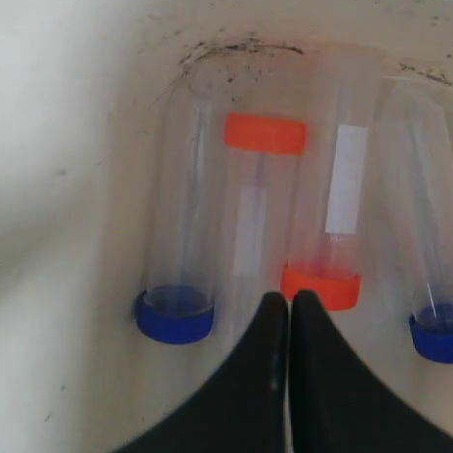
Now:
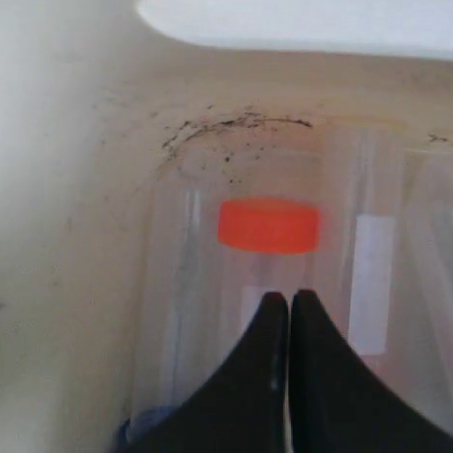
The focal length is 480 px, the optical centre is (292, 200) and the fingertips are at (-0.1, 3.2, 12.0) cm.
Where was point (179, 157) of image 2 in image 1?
[190, 75]
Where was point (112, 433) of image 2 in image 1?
[132, 300]
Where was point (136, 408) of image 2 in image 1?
[152, 282]
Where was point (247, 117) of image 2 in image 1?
[249, 43]
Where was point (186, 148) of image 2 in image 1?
[197, 68]
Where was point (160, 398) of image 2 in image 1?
[170, 278]
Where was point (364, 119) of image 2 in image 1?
[347, 47]
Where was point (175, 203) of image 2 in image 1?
[185, 115]
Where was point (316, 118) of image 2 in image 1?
[308, 45]
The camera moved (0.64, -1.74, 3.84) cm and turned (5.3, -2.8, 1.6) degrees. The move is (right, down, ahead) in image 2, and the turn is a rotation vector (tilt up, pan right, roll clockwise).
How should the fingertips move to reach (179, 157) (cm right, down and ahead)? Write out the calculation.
Match in image 1: (190, 75)
Lens distortion: small
With the camera's turn undone = (190, 75) rotated by (-5.3, 2.8, -1.6) degrees = (213, 125)
Parallax in x = 213 − 179 = 34 px
Pixels from centre = 213 − 292 = -79 px
Depth = (focal length × move right − pixels from centre × move ahead) / parallax = (480 × 0.64 − (-79) × 3.84) / 34 = (307.2 − (-303.36)) / 34 = 610.56 / 34 = 18.0 cm
Right of the camera = (x − centre x) × depth / focal length = (179 − 292) × 18.0 / 480 = -4.2 cm
Down from the camera = (y − centre y) × depth / focal length = (157 − 200) × 18.0 / 480 = -1.6 cm
Offset = (right, down, depth) − fingertips = (-4.2, -1.6, 18.0) − (-0.1, 3.2, 12.0) = (-4.1, -4.8, 6.0) cm
Between the fingers? no
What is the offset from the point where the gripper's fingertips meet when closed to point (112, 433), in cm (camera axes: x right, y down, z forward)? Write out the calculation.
Match in image 1: (132, 300)
Lens distortion: small
With the camera's turn undone = (132, 300) rotated by (-5.3, 2.8, -1.6) degrees = (158, 350)
Parallax in y = 350 − 433 = -83 px
Pixels from centre = 350 − 200 = 150 px
Depth = (focal length × move down − pixels from centre × move ahead) / parallax = (480 × (-1.74) − 150 × 3.84) / (-83) = (-835.2 − 576) / (-83) = -1411.2 / (-83) = 17.0 cm
Right of the camera = (x − centre x) × depth / focal length = (112 − 292) × 17.0 / 480 = -6.4 cm
Down from the camera = (y − centre y) × depth / focal length = (433 − 200) × 17.0 / 480 = 8.3 cm
Offset = (right, down, depth) − fingertips = (-6.4, 8.3, 17.0) − (-0.1, 3.2, 12.0) = (-6.3, 5.1, 5.0) cm
Between the fingers? no
